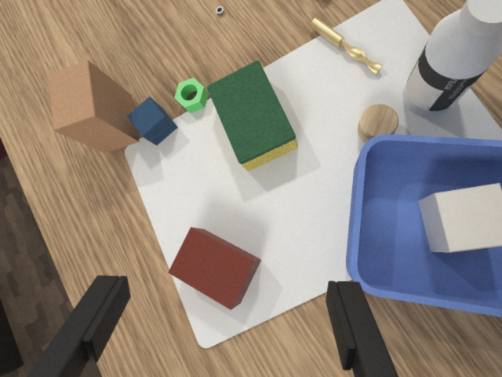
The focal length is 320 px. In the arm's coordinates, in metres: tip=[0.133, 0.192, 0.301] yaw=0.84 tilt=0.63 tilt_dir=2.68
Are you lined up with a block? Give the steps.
Block: pixel (214, 267)
Going straight down, the gripper lands at: (288, 261)
Error right in the image ≈ -0.066 m
Error up in the image ≈ -0.006 m
Image right, in the arm's axes = (cos(yaw), sin(yaw)) = (cos(0.84), sin(0.84)) = (0.667, 0.745)
Image up, in the arm's axes = (-sin(yaw), cos(yaw)) = (-0.745, 0.667)
Move = error right · image right + error up · image up = -0.066 · (0.667, 0.745) + (-0.006) · (-0.745, 0.667) = (-0.040, -0.053) m
New position = tip + move = (0.133, 0.192) + (-0.040, -0.053) = (0.093, 0.139) m
Length of the move = √((-0.040)² + (-0.053)²) = 0.066 m
Lined up (within 0.02 m)? 0.066 ≥ 0.02, so no
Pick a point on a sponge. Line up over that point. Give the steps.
Sponge: pixel (252, 116)
Going straight down, the gripper lands at: (288, 261)
Error right in the image ≈ -0.032 m
Error up in the image ≈ 0.144 m
Image right, in the arm's axes = (cos(yaw), sin(yaw)) = (cos(0.84), sin(0.84)) = (0.667, 0.745)
Image up, in the arm's axes = (-sin(yaw), cos(yaw)) = (-0.745, 0.667)
Move = error right · image right + error up · image up = -0.032 · (0.667, 0.745) + 0.144 · (-0.745, 0.667) = (-0.129, 0.072) m
New position = tip + move = (0.133, 0.192) + (-0.129, 0.072) = (0.004, 0.264) m
Length of the move = √((-0.129)² + 0.072²) = 0.148 m
Lined up before the move (within 0.02 m)? 0.148 ≥ 0.02, so no
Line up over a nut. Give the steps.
Nut: pixel (187, 90)
Going straight down, the gripper lands at: (288, 261)
Error right in the image ≈ -0.120 m
Error up in the image ≈ 0.195 m
Image right, in the arm's axes = (cos(yaw), sin(yaw)) = (cos(0.84), sin(0.84)) = (0.667, 0.745)
Image up, in the arm's axes = (-sin(yaw), cos(yaw)) = (-0.745, 0.667)
Move = error right · image right + error up · image up = -0.120 · (0.667, 0.745) + 0.195 · (-0.745, 0.667) = (-0.225, 0.041) m
New position = tip + move = (0.133, 0.192) + (-0.225, 0.041) = (-0.092, 0.233) m
Length of the move = √((-0.225)² + 0.041²) = 0.229 m
Lined up before the move (within 0.02 m)? 0.229 ≥ 0.02, so no
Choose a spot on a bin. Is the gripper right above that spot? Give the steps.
Bin: pixel (402, 225)
Going straight down, the gripper lands at: (288, 261)
Error right in the image ≈ 0.110 m
Error up in the image ≈ 0.038 m
Image right, in the arm's axes = (cos(yaw), sin(yaw)) = (cos(0.84), sin(0.84)) = (0.667, 0.745)
Image up, in the arm's axes = (-sin(yaw), cos(yaw)) = (-0.745, 0.667)
Move = error right · image right + error up · image up = 0.110 · (0.667, 0.745) + 0.038 · (-0.745, 0.667) = (0.045, 0.107) m
New position = tip + move = (0.133, 0.192) + (0.045, 0.107) = (0.178, 0.299) m
Length of the move = √(0.045² + 0.107²) = 0.116 m
Lined up (within 0.02 m)? 0.116 ≥ 0.02, so no
